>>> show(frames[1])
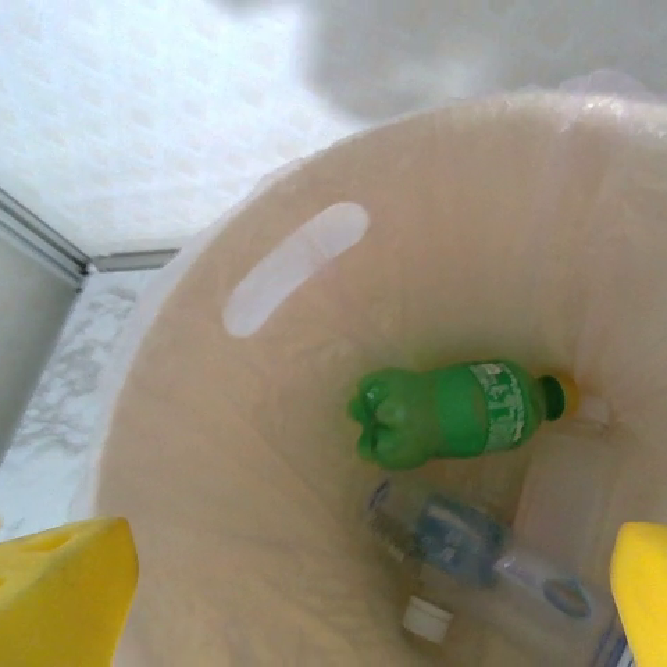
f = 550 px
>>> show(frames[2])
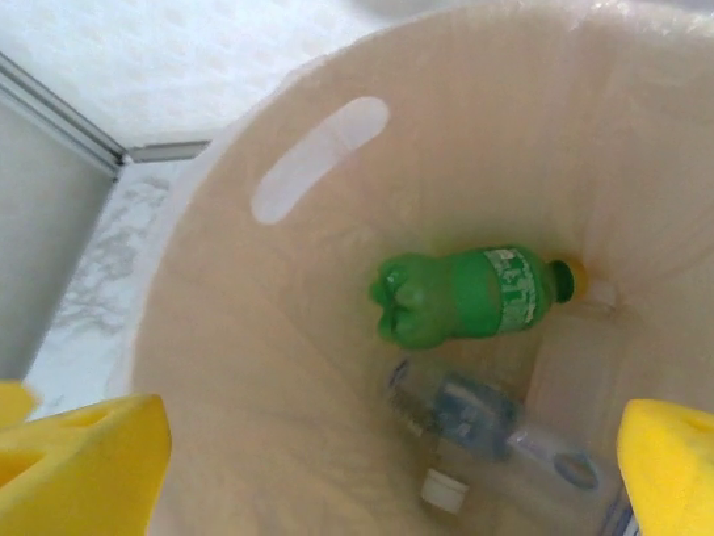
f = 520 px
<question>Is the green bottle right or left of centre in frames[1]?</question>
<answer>right</answer>
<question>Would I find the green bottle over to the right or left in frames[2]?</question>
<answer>right</answer>
